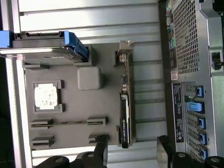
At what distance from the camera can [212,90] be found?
0.198 metres

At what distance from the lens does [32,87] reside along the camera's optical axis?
36.3cm

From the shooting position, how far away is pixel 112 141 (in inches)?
14.52

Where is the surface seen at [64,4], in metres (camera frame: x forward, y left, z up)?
(0.380, 0.099, 0.166)

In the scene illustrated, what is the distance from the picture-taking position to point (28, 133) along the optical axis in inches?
14.98

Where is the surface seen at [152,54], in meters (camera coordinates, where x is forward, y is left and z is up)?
(0.371, -0.085, 0.062)

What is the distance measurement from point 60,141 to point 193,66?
11.49 inches

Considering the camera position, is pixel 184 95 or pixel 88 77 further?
pixel 184 95

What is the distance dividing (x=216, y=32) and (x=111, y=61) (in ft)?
0.694

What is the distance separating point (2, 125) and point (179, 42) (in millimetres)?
1351

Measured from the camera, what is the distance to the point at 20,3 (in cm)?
38.4

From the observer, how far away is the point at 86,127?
1.216 ft

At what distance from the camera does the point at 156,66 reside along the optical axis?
371 millimetres

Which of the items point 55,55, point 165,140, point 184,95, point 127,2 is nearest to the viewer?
point 165,140

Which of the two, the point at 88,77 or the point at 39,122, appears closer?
the point at 88,77

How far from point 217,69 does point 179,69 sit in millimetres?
105

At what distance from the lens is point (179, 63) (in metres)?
0.298
